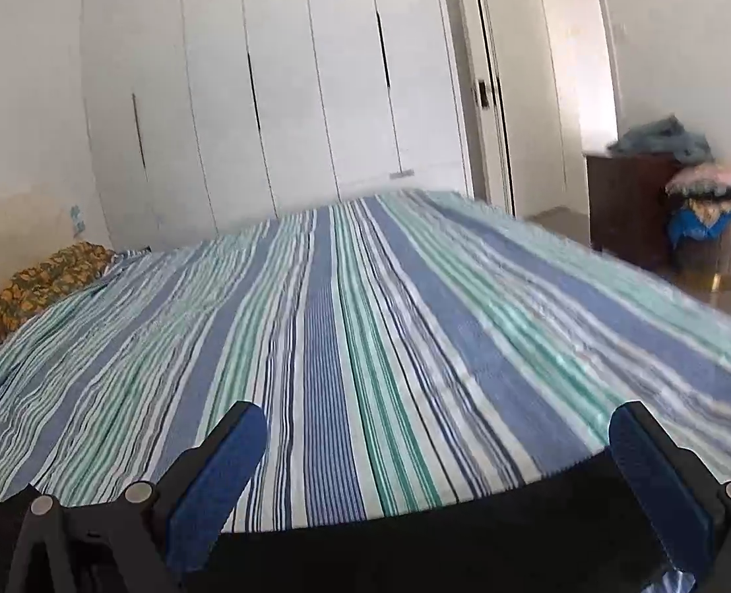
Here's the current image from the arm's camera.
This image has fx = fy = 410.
Camera distance of the point at (x=692, y=93)? 1.20 meters
How far from the camera would you say the point at (x=401, y=26) is? 1.93 meters
Is it the point at (x=226, y=47) or the point at (x=371, y=447) that's closer to the camera? the point at (x=371, y=447)
